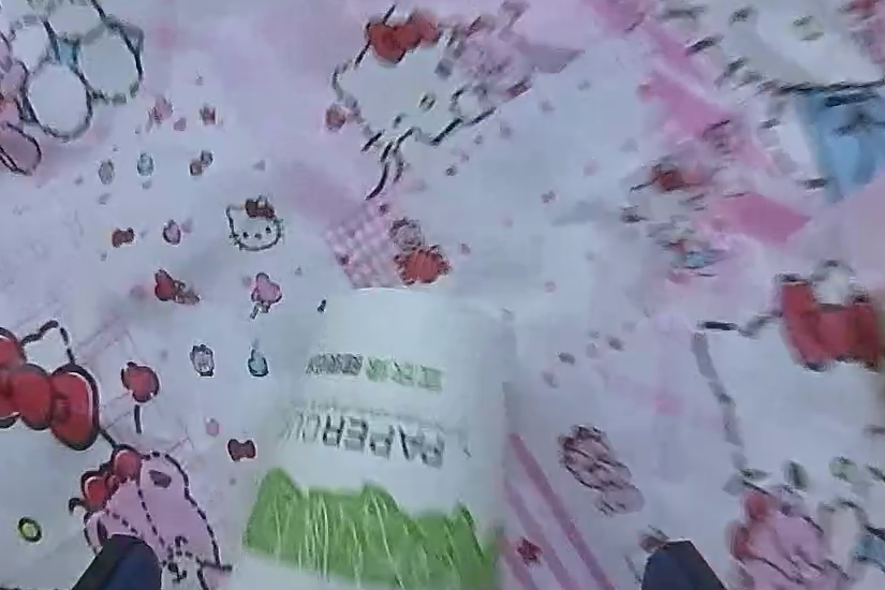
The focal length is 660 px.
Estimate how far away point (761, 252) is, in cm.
18.7
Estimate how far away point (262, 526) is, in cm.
14.5
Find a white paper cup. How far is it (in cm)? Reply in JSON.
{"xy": [373, 528], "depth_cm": 13.4}
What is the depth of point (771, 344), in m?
0.19
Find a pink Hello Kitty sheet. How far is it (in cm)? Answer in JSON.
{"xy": [630, 14], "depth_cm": 19.0}
